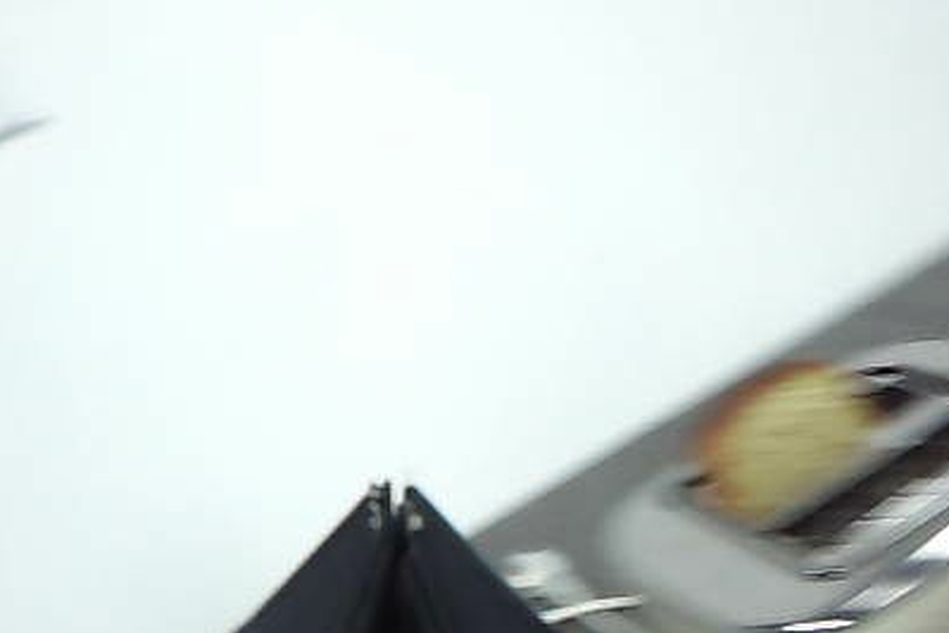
Prompt: How long is the bread, as best you can tell? Spell it out.
Response: Ten centimetres.

Prompt: how wide is the bread, more than 3.9 centimetres?
Response: Yes.

Prompt: please estimate depth for the bread
Spell it out.
Response: Fifty-six centimetres.

